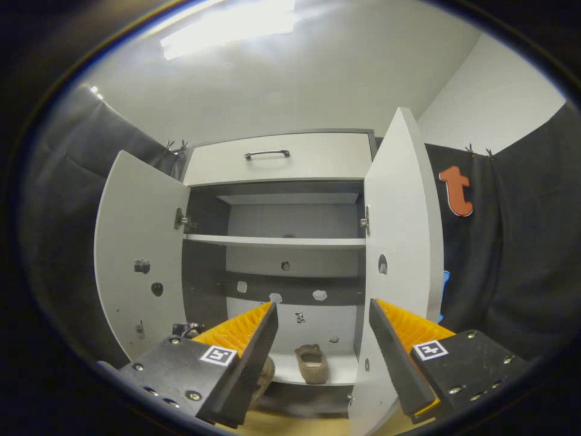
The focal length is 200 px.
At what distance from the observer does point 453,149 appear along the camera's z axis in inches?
26.71

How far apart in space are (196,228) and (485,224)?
3.783ft

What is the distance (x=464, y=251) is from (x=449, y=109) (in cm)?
165.5

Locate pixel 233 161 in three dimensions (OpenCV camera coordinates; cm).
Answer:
(-15.7, -17.2, 49.4)

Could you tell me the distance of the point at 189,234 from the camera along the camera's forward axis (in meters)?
0.518

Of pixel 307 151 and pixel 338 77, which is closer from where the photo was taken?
pixel 307 151

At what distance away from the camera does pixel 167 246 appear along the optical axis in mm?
420

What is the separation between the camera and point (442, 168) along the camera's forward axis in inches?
26.12

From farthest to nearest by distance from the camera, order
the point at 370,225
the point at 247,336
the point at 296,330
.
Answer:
the point at 296,330 → the point at 370,225 → the point at 247,336

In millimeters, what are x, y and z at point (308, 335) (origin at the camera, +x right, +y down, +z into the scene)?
(50, 499, 610)

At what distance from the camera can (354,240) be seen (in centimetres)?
40.3

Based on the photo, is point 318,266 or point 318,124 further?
point 318,124

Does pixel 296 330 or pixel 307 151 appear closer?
pixel 307 151

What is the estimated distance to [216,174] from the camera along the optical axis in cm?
49.4

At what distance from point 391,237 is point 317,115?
2.303 metres

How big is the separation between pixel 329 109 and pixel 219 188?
203.8 centimetres

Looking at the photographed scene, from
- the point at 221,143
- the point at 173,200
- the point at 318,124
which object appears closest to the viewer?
the point at 173,200

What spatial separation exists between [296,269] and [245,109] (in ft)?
7.030

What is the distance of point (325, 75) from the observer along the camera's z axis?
1440 mm

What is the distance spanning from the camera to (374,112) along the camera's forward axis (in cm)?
186.0

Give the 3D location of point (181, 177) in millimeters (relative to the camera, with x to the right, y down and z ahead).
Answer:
(-340, -141, 522)

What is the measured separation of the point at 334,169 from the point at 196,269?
514 mm

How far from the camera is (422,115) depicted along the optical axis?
166.4 cm
